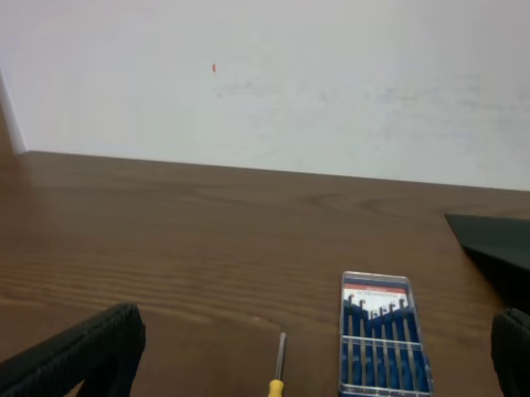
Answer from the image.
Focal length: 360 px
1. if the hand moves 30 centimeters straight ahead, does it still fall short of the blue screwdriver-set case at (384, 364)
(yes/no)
No
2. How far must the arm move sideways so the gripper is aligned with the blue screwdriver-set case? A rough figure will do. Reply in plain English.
5 centimeters right to line up with the blue screwdriver-set case.
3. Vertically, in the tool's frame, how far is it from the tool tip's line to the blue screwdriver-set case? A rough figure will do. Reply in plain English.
Around 17 centimeters down, I think.
